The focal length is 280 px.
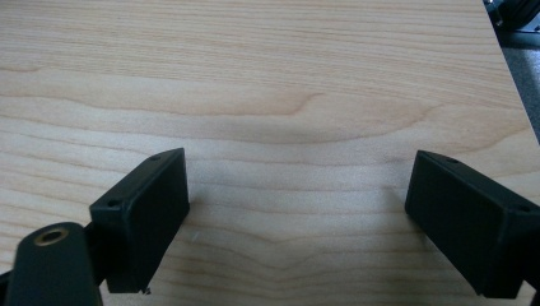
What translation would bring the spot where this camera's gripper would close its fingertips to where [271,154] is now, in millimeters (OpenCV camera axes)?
(-8, -6, 1)

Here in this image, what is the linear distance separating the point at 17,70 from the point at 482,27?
0.239 metres

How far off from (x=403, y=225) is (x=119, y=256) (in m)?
0.091

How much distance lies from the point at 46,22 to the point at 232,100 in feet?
0.390

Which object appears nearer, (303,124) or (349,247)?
(349,247)

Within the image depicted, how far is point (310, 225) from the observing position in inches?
3.95

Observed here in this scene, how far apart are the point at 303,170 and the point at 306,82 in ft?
0.146

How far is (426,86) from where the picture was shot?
0.128 meters

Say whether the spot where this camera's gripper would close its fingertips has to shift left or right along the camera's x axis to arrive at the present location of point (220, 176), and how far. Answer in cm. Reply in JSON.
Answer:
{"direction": "left", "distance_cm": 2.8}

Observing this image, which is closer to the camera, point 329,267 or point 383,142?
point 329,267

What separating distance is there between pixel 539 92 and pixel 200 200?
739mm

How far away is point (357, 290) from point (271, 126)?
6.9 cm

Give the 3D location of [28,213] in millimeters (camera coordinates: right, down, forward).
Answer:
(-90, 23, 103)

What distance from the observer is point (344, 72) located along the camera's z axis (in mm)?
132

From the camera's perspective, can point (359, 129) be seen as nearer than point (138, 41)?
Yes

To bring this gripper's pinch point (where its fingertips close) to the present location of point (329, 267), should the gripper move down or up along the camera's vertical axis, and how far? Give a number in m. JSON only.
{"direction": "down", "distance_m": 0.032}

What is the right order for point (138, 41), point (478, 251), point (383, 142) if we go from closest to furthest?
point (478, 251)
point (383, 142)
point (138, 41)

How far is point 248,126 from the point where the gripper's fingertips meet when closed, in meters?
0.026

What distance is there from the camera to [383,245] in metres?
0.097

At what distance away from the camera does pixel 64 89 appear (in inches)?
5.09

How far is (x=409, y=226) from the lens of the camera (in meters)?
0.100

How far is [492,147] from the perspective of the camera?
0.373 ft

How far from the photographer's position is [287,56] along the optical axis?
137mm

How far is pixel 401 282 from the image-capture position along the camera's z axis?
3.63 inches

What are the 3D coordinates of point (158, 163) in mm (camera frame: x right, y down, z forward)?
(-31, 3, 78)

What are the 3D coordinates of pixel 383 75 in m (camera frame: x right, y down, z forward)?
(0.054, -0.036, 0.131)

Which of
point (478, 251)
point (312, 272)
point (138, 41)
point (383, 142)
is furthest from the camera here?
point (138, 41)
